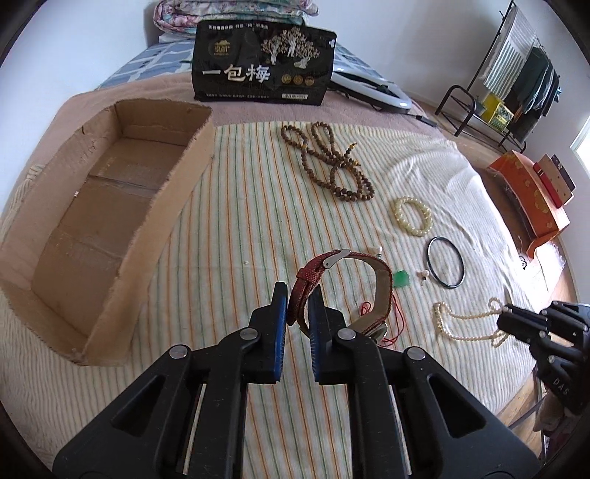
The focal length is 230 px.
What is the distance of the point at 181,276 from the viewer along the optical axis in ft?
0.557

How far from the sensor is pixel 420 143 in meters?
0.377

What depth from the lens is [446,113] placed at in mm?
1593

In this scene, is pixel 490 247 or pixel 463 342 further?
pixel 490 247

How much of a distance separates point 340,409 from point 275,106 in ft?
1.357

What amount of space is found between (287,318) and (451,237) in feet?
0.883

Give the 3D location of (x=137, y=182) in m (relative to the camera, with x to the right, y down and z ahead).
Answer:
(-0.172, -0.054, 0.200)

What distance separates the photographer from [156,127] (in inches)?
8.76

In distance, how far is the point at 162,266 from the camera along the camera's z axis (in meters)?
0.170

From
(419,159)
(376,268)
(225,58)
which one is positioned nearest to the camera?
(376,268)

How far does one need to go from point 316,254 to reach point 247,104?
0.928 ft

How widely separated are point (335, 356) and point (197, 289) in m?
0.135

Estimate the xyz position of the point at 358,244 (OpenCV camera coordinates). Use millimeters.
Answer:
(63, 12, 222)

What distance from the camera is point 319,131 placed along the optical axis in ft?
1.030

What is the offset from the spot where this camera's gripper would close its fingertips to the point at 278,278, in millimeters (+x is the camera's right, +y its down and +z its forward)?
(-15, 4, 57)

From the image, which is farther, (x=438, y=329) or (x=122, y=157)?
(x=122, y=157)

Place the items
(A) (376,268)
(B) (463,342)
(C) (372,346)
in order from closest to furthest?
(C) (372,346)
(A) (376,268)
(B) (463,342)

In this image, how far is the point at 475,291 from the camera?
0.731ft

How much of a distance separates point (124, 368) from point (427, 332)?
0.277 metres

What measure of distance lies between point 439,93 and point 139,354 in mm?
2479

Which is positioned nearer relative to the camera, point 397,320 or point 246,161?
point 397,320

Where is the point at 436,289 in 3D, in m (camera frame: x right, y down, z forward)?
(0.158, 0.064, 0.215)

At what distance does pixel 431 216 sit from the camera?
0.269 m

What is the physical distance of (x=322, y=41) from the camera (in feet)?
0.919

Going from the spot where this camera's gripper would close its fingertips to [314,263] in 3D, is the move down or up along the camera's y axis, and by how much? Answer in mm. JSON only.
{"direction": "up", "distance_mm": 19}

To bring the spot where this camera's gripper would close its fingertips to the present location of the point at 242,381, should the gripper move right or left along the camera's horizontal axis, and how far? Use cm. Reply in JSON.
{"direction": "left", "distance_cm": 1.6}

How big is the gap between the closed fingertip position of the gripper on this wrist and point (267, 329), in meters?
0.048
